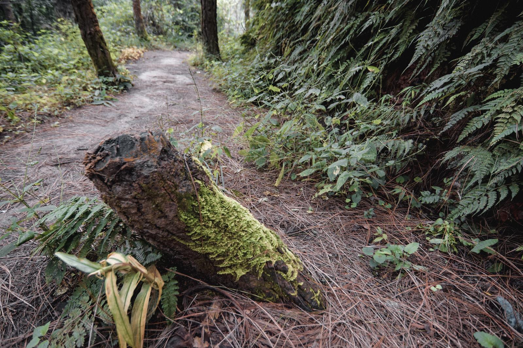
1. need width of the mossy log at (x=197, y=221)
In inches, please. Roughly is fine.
Probably around 9 inches.
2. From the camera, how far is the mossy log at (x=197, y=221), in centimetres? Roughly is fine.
It's roughly 65 centimetres from the lens.
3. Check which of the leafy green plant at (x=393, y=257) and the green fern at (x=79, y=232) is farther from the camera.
the leafy green plant
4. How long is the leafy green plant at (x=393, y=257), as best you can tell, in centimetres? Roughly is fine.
I'd guess 21 centimetres.
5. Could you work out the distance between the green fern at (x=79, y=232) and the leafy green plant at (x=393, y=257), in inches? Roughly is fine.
I get 38 inches.
